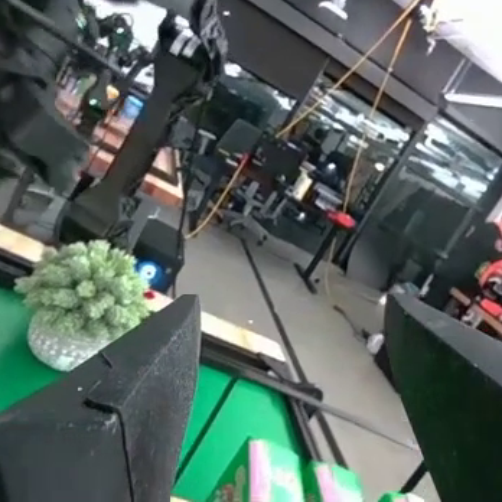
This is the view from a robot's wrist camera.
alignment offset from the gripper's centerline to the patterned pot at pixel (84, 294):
194 mm left and 168 mm down
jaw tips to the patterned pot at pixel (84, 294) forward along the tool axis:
342 mm
